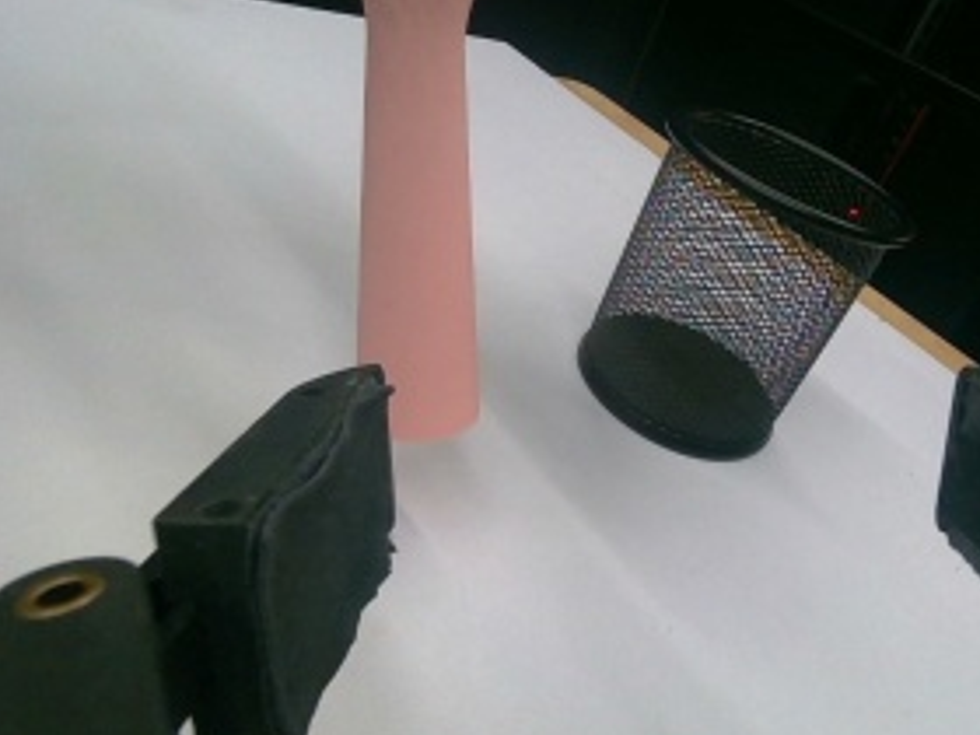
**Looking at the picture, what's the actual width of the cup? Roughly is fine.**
Just about 3 inches.

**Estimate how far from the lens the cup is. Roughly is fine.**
9 inches, roughly.

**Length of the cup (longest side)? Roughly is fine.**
I make the cup about 5 inches.

